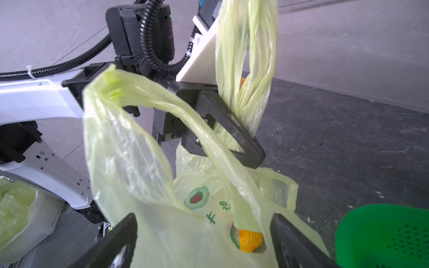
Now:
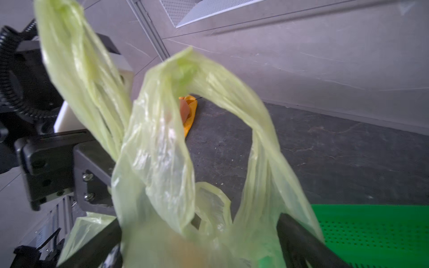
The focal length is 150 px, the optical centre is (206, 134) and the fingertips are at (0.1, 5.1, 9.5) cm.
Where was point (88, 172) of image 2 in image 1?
[208, 116]
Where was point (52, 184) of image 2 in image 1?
[175, 124]
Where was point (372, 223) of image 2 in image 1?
out of view
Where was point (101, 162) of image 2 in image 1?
[221, 108]
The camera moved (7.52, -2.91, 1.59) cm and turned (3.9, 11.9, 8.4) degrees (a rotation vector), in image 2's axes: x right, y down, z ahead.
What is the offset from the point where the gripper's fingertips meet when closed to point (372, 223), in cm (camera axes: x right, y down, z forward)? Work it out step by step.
Same point in image 1: out of view, so can't triangulate
Depth ≈ 18.5 cm
Right of the camera ≈ 20.4 cm
Down from the camera ≈ 10.2 cm
Offset = (right, down, depth) - fingertips = (20.4, 10.2, 18.5) - (0.1, 5.1, 9.5) = (20.3, 5.1, 9.0) cm
If I closed now, would that point be between the fingertips? no
